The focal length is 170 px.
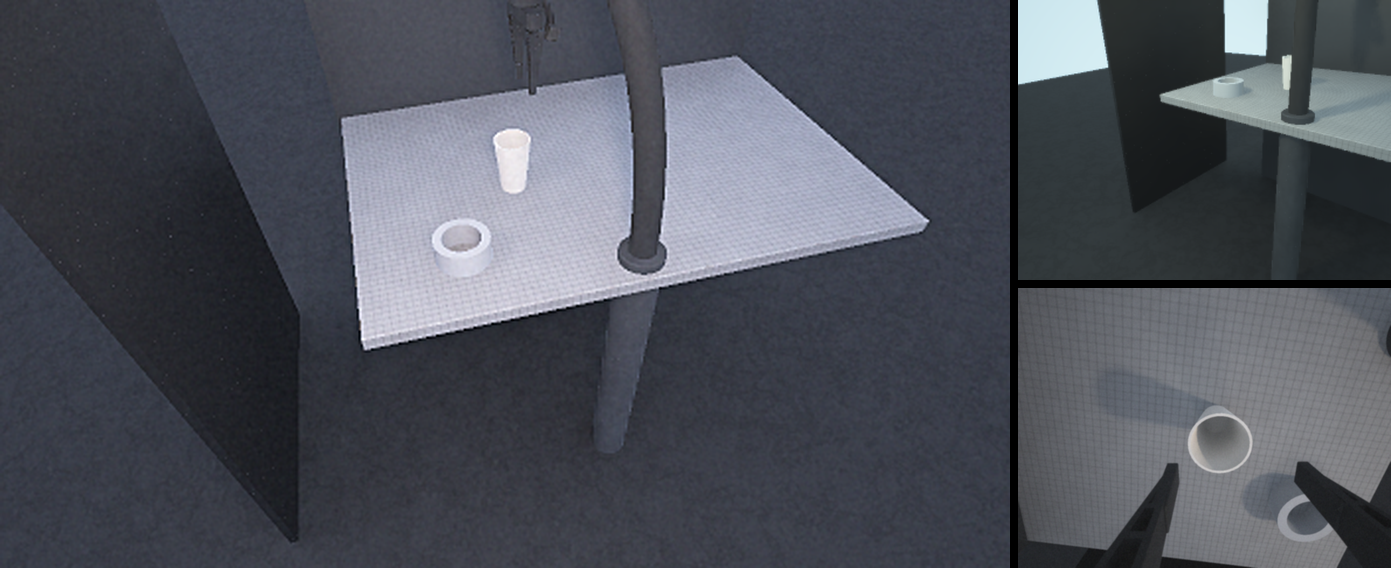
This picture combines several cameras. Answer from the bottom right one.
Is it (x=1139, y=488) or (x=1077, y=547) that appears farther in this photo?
(x=1077, y=547)

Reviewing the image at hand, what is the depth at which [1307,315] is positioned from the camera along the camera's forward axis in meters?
0.259

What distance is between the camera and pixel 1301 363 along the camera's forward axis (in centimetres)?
27.9

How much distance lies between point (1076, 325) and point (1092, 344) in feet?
0.109

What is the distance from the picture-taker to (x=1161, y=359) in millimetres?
282

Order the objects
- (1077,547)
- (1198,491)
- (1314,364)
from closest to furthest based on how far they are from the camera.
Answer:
(1314,364), (1198,491), (1077,547)

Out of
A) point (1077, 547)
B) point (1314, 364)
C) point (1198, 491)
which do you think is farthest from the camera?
point (1077, 547)

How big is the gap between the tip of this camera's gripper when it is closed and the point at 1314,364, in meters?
0.279

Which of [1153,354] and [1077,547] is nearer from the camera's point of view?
[1153,354]

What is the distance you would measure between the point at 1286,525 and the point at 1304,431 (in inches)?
6.83

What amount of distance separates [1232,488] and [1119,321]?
0.353m

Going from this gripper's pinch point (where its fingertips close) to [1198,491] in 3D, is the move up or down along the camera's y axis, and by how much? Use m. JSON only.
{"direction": "down", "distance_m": 0.107}

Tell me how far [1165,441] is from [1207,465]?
0.136 m

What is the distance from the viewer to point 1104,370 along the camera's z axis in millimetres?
289

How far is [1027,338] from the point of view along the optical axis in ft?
0.911

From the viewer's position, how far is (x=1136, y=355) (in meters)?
0.281

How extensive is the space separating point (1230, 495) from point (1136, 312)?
0.363 m

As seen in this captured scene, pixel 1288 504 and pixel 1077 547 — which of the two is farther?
pixel 1077 547

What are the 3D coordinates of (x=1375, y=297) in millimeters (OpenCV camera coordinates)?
(247, -188, 250)

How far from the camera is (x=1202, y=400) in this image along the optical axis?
0.986 feet

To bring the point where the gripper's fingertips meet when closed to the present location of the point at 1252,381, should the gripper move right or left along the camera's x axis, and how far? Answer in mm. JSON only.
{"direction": "right", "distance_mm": 63}

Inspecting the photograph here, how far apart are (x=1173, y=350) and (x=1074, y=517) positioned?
41.3 cm

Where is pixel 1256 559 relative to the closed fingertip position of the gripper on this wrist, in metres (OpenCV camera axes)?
(0.107, 0.289, 0.322)

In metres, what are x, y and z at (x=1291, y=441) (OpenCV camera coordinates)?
(0.160, 0.025, 0.319)

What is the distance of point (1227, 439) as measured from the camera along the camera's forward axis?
10.85 inches

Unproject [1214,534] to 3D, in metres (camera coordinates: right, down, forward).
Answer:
(0.022, 0.239, 0.389)

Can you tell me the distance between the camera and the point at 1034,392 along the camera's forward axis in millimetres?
303
